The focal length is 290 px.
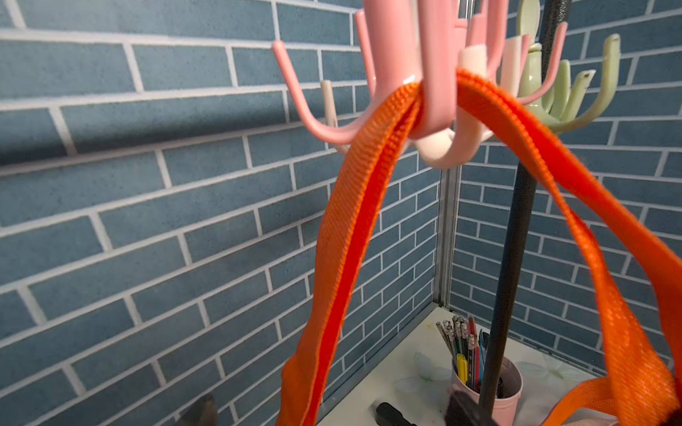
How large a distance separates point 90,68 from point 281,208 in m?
0.220

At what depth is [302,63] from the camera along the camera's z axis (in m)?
0.368

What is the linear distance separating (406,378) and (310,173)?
0.417 m

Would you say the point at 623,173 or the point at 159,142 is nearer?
the point at 159,142

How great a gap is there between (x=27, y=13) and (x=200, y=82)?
0.387 feet

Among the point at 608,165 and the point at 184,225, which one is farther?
the point at 608,165

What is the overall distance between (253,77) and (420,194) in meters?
0.421

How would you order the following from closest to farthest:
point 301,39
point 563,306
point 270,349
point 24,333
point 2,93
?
point 2,93, point 24,333, point 301,39, point 270,349, point 563,306

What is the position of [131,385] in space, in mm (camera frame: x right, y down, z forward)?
(-224, 173, 294)

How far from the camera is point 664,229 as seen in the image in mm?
472

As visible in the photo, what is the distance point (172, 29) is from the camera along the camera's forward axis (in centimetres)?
26.8

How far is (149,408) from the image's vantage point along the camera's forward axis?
31.0 cm

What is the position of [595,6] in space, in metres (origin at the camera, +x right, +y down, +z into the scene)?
(0.381, -0.289, 0.468)

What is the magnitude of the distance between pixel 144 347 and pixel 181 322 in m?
0.040

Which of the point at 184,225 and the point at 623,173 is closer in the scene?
the point at 184,225

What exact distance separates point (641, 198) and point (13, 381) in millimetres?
815

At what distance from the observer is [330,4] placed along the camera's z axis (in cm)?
38.1

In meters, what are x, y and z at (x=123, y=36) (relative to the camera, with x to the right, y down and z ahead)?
(-0.181, -0.137, 0.245)

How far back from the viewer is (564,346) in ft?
2.012

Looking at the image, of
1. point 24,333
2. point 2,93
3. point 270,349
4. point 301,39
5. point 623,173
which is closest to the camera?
point 2,93

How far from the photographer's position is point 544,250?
23.50 inches

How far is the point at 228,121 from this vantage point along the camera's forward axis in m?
0.317

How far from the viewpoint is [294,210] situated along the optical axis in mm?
402
